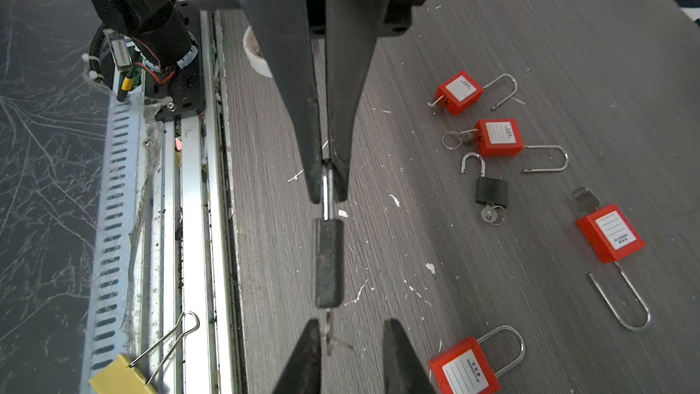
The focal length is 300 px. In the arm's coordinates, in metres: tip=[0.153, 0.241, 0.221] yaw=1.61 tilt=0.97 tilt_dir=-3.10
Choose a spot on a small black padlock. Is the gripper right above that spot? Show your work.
Small black padlock: at (328, 262)
Spot straight below the gripper: (352, 336)
Offset right in the image ≈ -0.008 m
Offset up in the image ≈ 0.020 m
Image right, in the arm's axes = (cos(yaw), sin(yaw)) = (cos(1.61), sin(1.61)) = (-0.039, 0.999)
Image up, in the arm's axes = (-sin(yaw), cos(yaw)) = (-0.999, -0.039)
Move = offset right · image right + offset up · image up = -0.008 · (-0.039, 0.999) + 0.020 · (-0.999, -0.039) = (-0.020, -0.009) m
Goal = tip + move = (0.153, 0.241) + (-0.020, -0.009) = (0.133, 0.232) m
Distance to move = √((-0.020)² + (-0.009)²) = 0.022 m
Lined up (within 0.02 m)? 0.022 ≥ 0.02, so no
